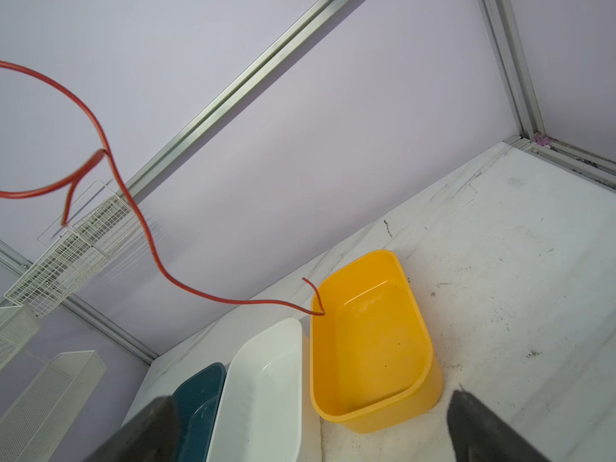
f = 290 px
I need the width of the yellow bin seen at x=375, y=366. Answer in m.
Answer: I'd put it at 0.170 m.
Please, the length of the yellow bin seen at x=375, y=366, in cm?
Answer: close to 24.3 cm
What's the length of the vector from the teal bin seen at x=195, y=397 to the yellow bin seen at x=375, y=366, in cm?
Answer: About 38.9 cm.
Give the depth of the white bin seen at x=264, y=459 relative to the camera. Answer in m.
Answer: It's 0.419 m away.
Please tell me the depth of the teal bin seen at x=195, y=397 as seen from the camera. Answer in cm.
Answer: 58.4 cm from the camera.
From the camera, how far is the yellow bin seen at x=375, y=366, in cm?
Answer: Roughly 41.0 cm.
